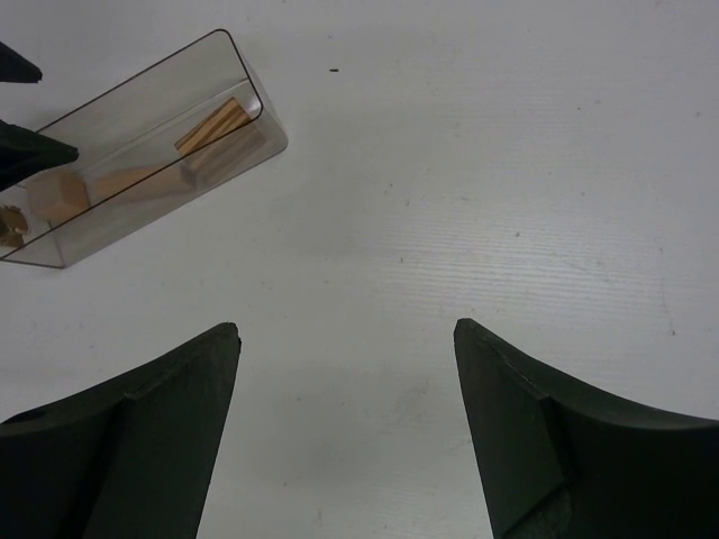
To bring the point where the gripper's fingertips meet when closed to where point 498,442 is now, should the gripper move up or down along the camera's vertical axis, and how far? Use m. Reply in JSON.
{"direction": "down", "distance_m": 0.020}

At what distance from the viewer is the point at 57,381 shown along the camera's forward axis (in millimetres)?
367

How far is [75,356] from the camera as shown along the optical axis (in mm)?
367

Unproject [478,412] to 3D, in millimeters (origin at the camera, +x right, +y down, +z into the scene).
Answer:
(32, 38, 120)

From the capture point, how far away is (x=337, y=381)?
333 millimetres

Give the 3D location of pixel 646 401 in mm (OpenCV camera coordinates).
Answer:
(196, 88, 302)

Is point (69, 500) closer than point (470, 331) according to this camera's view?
Yes

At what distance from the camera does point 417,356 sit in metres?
0.327

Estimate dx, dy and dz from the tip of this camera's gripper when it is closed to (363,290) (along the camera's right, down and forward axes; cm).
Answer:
(0.6, -0.6, 18.9)

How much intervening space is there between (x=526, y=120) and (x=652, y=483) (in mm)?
329

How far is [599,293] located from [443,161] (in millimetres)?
149

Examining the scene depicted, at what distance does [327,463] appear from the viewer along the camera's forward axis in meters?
0.327

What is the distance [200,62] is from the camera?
1.253 ft

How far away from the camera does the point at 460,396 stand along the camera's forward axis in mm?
320

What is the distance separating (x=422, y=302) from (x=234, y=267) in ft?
0.498

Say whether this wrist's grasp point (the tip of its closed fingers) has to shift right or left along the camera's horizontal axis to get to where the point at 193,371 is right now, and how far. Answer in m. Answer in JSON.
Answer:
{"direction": "left", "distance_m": 0.037}

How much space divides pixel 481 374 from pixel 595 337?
237 millimetres

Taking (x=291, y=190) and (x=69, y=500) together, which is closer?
(x=69, y=500)

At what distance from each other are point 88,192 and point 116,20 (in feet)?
0.530

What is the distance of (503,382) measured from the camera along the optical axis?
97mm

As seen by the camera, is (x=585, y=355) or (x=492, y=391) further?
(x=585, y=355)

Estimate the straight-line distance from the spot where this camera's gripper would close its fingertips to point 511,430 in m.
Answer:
0.069

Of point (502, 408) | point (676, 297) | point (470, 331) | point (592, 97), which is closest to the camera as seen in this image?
point (502, 408)

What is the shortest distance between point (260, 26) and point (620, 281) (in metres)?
0.354

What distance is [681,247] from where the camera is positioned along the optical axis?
0.310m

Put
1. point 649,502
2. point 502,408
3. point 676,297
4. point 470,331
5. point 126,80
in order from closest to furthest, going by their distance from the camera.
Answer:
point 649,502
point 502,408
point 470,331
point 676,297
point 126,80

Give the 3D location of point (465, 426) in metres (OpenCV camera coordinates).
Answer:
(0.074, 0.110, 0.317)
